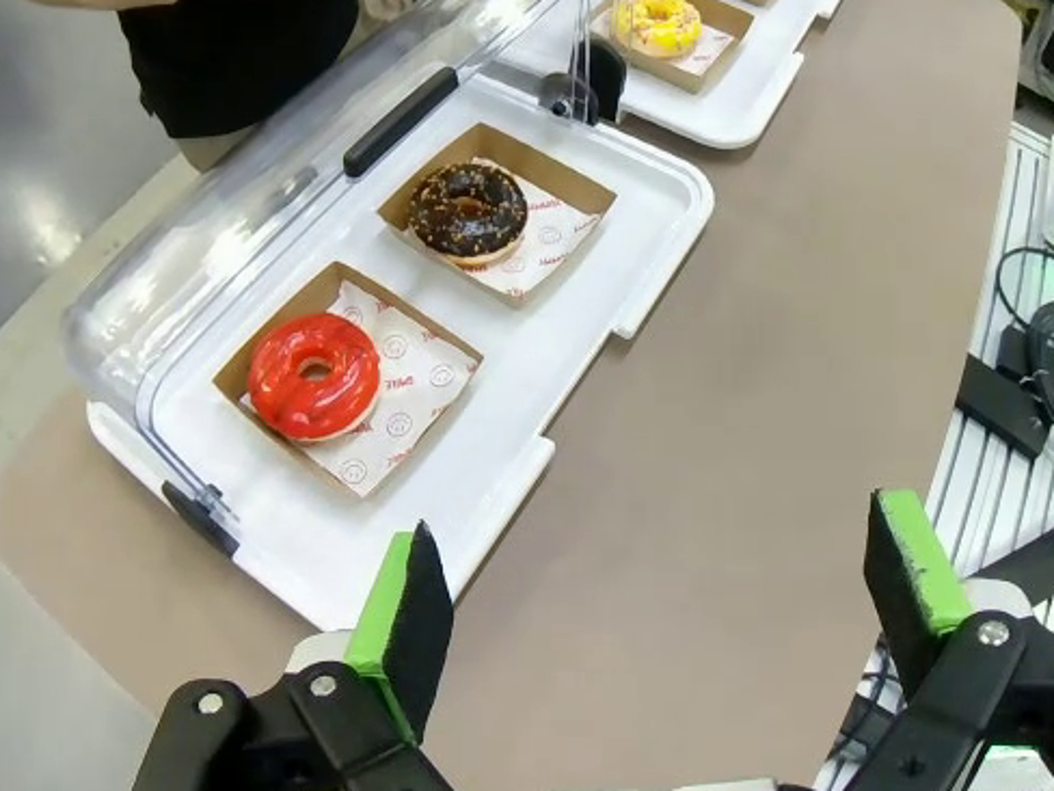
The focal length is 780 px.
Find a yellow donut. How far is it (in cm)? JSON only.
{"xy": [655, 22], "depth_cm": 75.6}
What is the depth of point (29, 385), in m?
1.37
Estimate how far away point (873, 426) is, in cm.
55.2
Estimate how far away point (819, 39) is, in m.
0.82
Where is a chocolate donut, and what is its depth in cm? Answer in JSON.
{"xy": [467, 212], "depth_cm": 59.4}
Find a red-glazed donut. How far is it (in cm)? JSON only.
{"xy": [314, 368], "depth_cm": 50.9}
